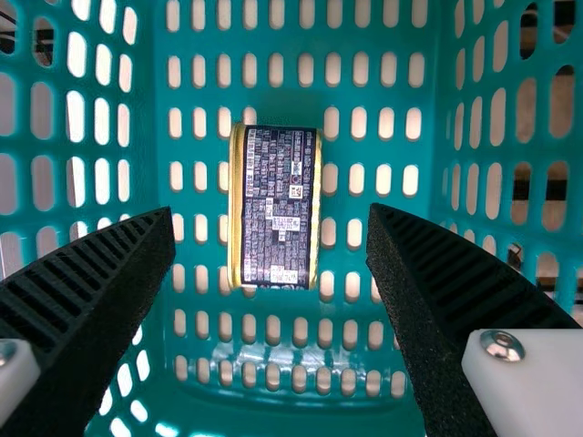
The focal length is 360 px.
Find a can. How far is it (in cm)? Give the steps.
Position in the image: (276, 208)
Edges: (271, 288), (276, 127)
Apparent size = sqrt((276 - 271)**2 + (288 - 127)**2) = 161 px
Actual size ~ 9.2 cm
Distance from the camera = focal length * actual size / apparent size = 360 * 9.2 / 161 = 20.6 cm
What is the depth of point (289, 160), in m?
0.196
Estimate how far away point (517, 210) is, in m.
0.162
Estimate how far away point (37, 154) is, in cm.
16.7
